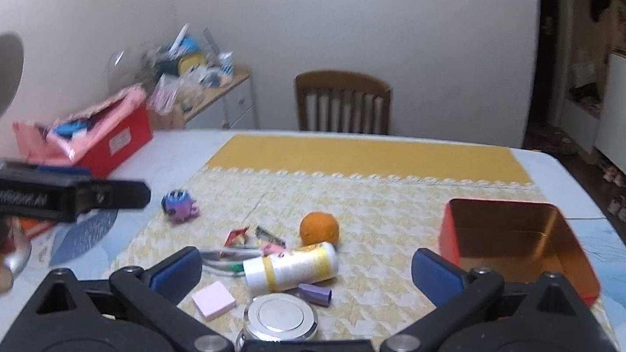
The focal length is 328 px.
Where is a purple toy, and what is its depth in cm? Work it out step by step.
Position in the image: (180, 206)
Opposite edges: (173, 190), (186, 221)
Size in the image = sqrt((186 - 173)^2 + (221 - 190)^2) = 34 px
True size: about 5.4 cm
Distance = focal length * true size / size in the image = 328 * 5.4 / 34 = 52.1 cm
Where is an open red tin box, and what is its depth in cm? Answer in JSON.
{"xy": [518, 245], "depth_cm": 40.1}
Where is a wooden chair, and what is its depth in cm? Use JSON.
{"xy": [343, 101], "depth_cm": 136.0}
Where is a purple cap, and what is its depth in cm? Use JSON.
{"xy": [315, 293], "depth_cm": 34.9}
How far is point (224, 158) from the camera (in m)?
0.708
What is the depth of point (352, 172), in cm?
62.3
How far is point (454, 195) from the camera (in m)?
0.531
